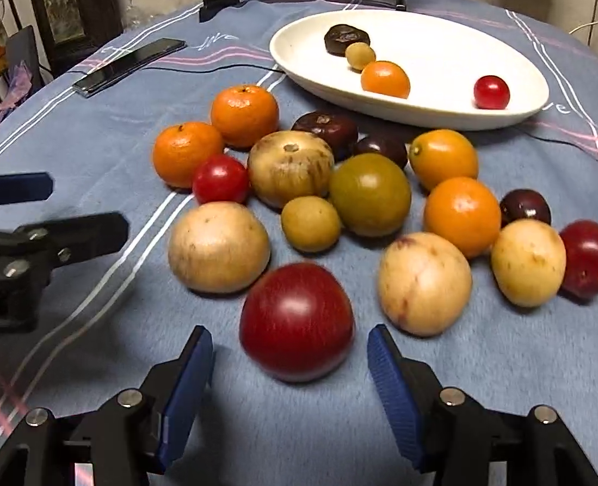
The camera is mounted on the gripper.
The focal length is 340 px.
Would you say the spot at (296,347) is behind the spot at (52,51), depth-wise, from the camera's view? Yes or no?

no

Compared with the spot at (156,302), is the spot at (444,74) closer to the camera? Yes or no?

no

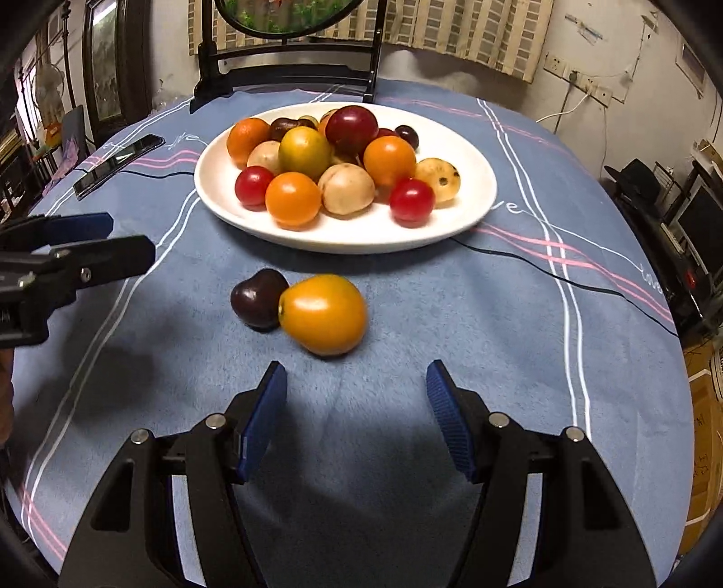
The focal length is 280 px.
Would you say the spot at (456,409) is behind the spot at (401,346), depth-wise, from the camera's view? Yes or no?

no

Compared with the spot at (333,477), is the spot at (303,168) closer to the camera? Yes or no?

no

